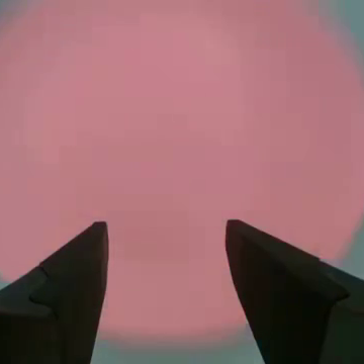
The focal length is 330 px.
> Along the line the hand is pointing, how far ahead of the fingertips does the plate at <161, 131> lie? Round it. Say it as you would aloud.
eleven centimetres
